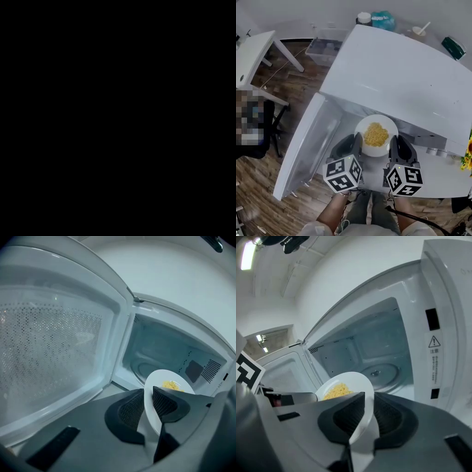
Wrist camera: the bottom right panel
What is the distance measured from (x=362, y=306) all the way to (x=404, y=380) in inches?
8.24

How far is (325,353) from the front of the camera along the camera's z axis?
31.0cm

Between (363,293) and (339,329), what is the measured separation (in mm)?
81

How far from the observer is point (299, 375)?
234 mm

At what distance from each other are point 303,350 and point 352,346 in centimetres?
25.9

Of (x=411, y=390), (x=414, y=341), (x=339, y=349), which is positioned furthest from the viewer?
(x=339, y=349)

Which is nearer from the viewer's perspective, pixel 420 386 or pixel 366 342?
pixel 420 386

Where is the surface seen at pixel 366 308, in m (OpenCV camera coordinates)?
(0.015, -0.061, 0.092)

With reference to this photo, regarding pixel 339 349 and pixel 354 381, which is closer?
pixel 354 381

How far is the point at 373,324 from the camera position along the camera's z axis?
332 mm

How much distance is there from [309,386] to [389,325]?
41.1cm

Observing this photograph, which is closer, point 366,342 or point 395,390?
point 395,390

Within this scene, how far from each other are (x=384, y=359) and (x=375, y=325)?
0.603 feet

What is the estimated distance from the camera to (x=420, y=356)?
6.9cm

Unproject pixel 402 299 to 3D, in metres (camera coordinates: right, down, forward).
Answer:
(0.051, -0.063, 0.061)

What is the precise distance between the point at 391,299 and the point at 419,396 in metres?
0.151

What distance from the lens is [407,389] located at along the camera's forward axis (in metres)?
0.141

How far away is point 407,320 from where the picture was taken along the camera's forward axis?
0.220ft

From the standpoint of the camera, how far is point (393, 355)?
353mm

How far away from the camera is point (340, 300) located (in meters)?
0.108

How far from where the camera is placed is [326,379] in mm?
287

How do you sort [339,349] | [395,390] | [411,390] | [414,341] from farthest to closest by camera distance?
1. [339,349]
2. [395,390]
3. [411,390]
4. [414,341]

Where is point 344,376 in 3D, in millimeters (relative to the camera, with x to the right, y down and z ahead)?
(-21, 49, 164)
